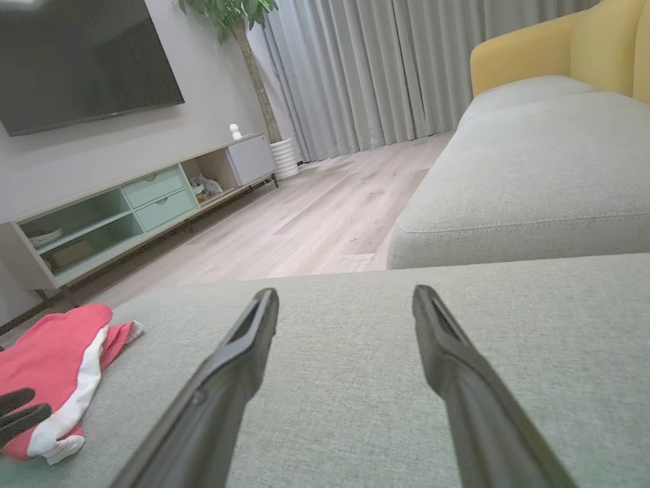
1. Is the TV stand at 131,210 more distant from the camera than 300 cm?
No.
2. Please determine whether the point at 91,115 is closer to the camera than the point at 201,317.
No.
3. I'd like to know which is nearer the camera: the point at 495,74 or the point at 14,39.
The point at 14,39.
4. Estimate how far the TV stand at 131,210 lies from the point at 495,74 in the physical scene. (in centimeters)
256 cm.
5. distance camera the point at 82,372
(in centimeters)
31 cm.
